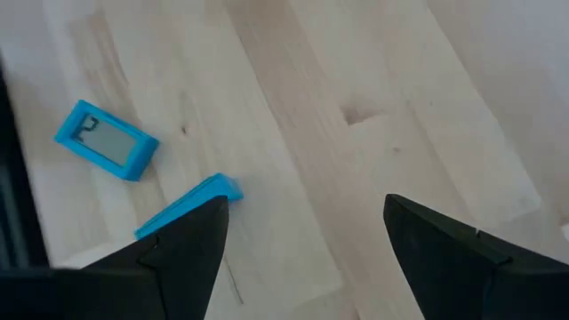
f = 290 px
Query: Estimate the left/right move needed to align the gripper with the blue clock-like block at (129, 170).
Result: left: 116 millimetres
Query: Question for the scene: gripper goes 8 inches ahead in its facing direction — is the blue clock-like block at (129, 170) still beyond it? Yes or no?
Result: no
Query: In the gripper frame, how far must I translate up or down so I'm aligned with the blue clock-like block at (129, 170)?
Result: down: 20 millimetres
